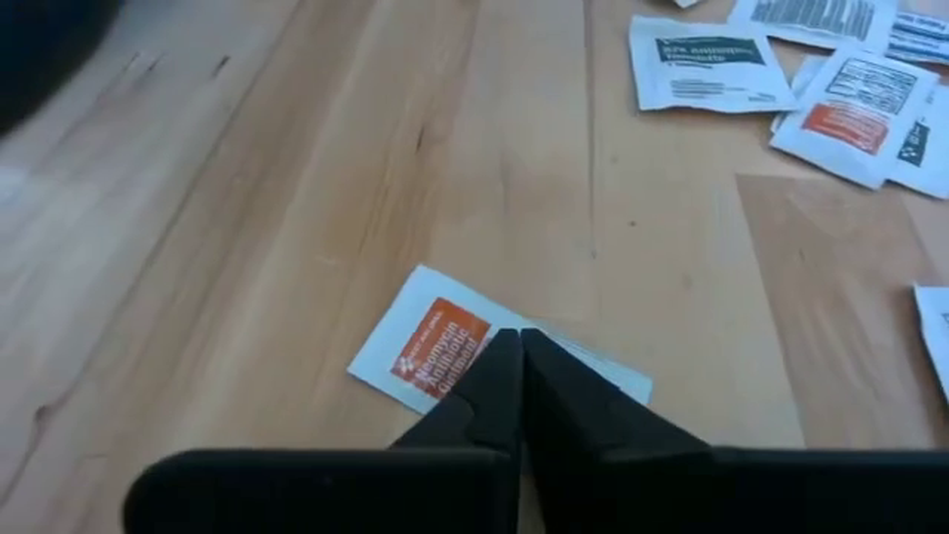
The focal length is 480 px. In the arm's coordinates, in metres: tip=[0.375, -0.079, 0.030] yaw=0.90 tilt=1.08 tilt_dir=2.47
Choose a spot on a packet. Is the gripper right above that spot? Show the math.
Packet: at (439, 344)
Where the gripper would land: (522, 355)
Gap right in the image ≈ -0.018 m
Gap up in the image ≈ -0.004 m
Image right, in the arm's axes = (cos(yaw), sin(yaw)) = (cos(0.90), sin(0.90)) = (0.622, 0.783)
Image up, in the arm's axes = (-sin(yaw), cos(yaw)) = (-0.783, 0.622)
Move = gap right * image right + gap up * image up = -0.018 * (0.622, 0.783) + (-0.004) * (-0.783, 0.622) = (-0.008, -0.017) m
Goal = tip + move = (0.375, -0.079) + (-0.008, -0.017) = (0.367, -0.096) m
Distance to move = sqrt((-0.008)^2 + (-0.017)^2) = 0.019 m
Lined up (within 0.02 m)? 0.019 < 0.02, so yes
